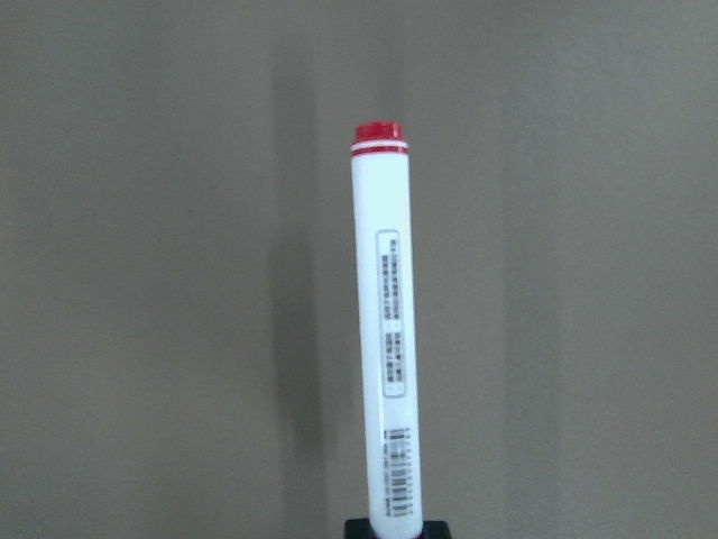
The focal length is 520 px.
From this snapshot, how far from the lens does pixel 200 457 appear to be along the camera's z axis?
0.721 ft

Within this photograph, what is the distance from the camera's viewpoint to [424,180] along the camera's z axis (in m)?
0.22

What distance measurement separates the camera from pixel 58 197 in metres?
0.21

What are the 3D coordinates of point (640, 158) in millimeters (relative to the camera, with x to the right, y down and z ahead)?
(120, -48, 223)

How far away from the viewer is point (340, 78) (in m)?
0.22

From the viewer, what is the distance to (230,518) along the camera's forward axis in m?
0.22

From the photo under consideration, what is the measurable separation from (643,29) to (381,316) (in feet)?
0.61

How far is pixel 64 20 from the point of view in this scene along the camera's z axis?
213mm

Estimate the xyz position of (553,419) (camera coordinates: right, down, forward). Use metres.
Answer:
(0.084, 0.063, 0.224)

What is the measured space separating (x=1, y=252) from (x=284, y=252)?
11.7 cm

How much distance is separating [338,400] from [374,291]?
0.10 metres

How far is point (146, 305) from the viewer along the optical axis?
0.714 feet

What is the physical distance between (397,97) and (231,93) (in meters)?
0.07

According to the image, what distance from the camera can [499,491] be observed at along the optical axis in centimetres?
22.3

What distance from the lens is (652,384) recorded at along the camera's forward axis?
0.23m

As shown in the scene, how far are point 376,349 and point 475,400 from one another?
0.343 feet

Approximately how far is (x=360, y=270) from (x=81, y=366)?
14.7cm

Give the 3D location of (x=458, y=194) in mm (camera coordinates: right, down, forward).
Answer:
(42, -33, 221)
